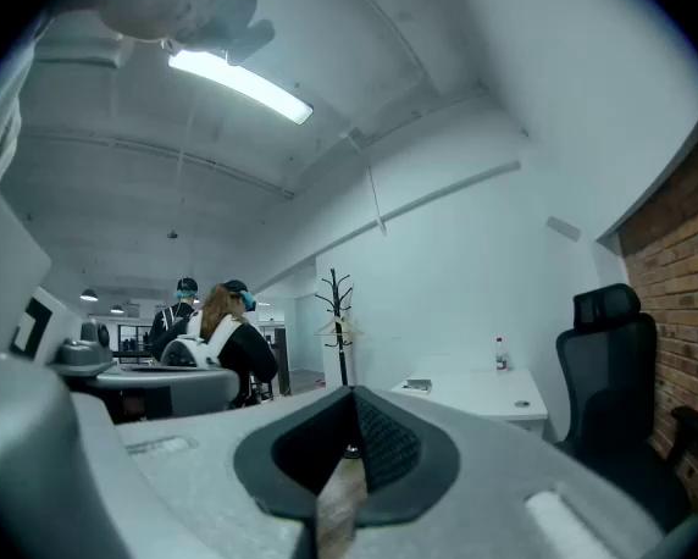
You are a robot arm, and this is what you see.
camera range to the spot at pixel <439, 442>:
0.05 meters
the spot at pixel <230, 335> depth value:
0.82 meters
farther one between the table at <481, 396> and the spot at pixel <420, 346>:
the spot at pixel <420, 346>
the spot at pixel <270, 225> camera range:
3.77 meters
distance camera to the spot at pixel <444, 220>:
1.37 meters
the table at <481, 396> → the spot at pixel <245, 206> length:
4.56 meters
